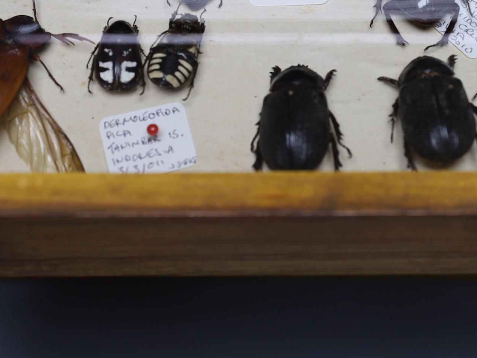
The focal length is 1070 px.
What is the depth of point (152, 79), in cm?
32.9
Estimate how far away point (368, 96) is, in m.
0.331
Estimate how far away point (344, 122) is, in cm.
32.6
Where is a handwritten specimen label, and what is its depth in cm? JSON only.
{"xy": [147, 145], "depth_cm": 32.2}
